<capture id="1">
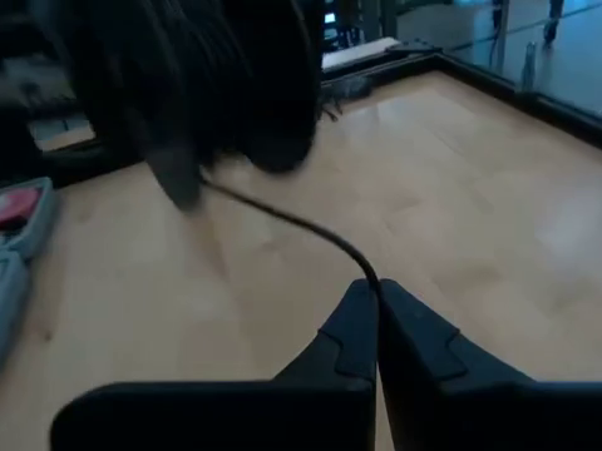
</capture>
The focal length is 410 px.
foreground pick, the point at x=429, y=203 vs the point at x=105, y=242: the point at x=429, y=203
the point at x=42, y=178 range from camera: 46.1 cm
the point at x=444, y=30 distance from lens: 287.0 cm
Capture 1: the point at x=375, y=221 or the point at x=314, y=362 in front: the point at x=314, y=362
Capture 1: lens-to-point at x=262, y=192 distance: 40.0 cm
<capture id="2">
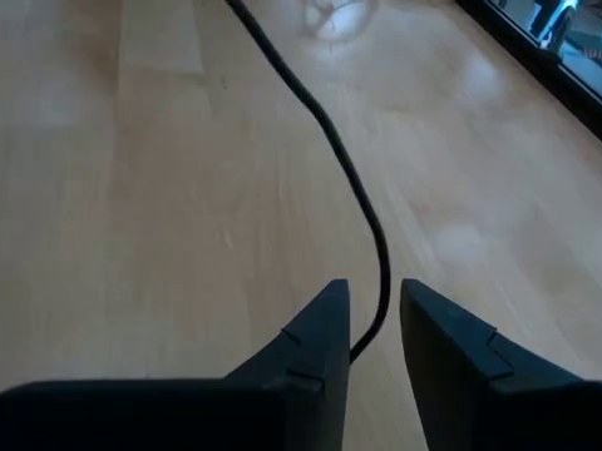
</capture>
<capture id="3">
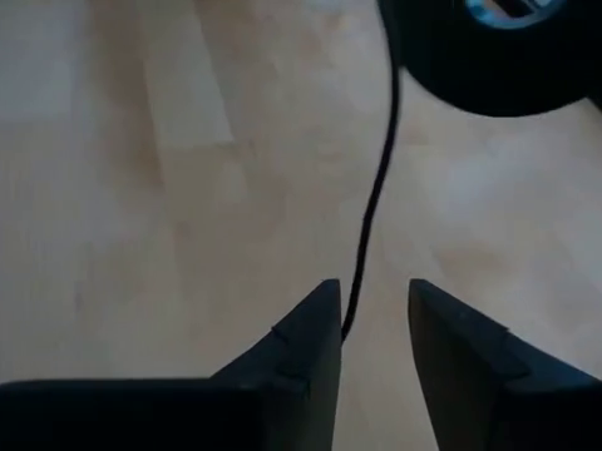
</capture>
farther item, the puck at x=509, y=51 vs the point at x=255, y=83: the point at x=255, y=83
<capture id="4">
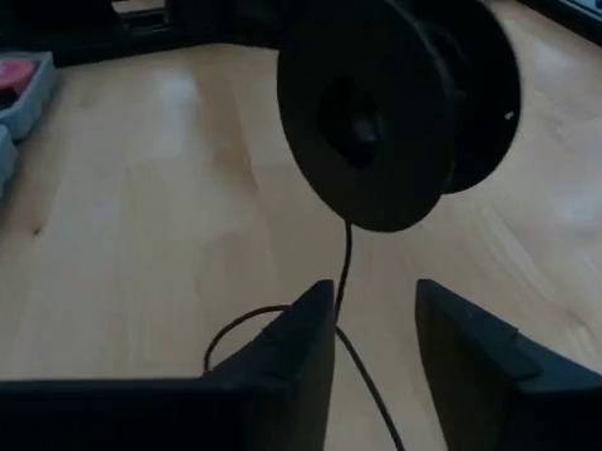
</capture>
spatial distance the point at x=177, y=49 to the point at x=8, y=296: 30.1 cm
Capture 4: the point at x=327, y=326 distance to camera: 8.2 cm
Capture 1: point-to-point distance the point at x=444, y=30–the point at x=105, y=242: 311.2 cm
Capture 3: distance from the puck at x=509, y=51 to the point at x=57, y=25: 30.6 cm
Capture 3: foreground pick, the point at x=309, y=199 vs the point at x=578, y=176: the point at x=309, y=199
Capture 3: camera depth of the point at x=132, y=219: 21.1 cm
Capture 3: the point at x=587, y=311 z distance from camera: 20.8 cm
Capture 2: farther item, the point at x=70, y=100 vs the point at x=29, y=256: the point at x=70, y=100
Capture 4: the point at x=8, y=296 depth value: 22.6 cm
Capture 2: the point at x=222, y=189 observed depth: 17.8 cm
